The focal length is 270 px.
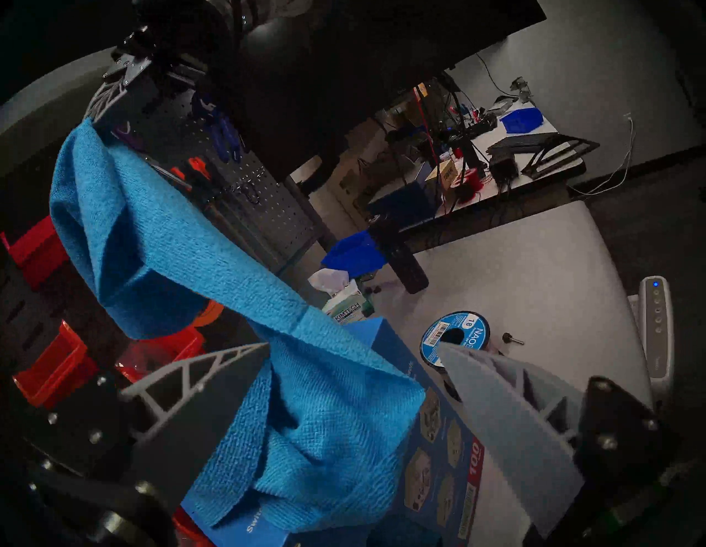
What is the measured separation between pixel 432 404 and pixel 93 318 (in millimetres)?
518

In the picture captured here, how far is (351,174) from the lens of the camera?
1.133 metres

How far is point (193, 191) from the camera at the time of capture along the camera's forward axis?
1.725 ft

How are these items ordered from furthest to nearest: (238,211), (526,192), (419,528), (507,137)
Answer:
(507,137) > (526,192) > (238,211) > (419,528)

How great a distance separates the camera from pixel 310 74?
0.443m

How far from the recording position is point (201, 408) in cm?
6.9

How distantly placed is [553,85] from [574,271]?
191.3cm

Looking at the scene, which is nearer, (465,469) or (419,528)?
(419,528)

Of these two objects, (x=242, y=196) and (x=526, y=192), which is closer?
(x=242, y=196)

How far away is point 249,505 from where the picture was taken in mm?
130

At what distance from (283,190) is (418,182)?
44.0cm

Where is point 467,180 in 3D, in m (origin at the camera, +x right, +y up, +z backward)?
(0.377, 0.306, -0.841)

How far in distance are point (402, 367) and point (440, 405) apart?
69 millimetres

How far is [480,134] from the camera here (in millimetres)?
1436

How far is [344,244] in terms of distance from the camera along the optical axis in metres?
0.777

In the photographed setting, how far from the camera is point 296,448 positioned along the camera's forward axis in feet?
0.417

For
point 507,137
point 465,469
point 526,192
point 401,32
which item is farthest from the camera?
point 507,137

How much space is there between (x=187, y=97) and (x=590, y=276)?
3.036 feet

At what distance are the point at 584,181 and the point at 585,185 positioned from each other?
0.036 m

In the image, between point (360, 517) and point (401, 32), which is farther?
point (401, 32)

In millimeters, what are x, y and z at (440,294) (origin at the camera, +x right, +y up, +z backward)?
(196, -44, -586)

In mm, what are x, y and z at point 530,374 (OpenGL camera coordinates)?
(53, -30, -74)

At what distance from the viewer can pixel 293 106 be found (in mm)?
477
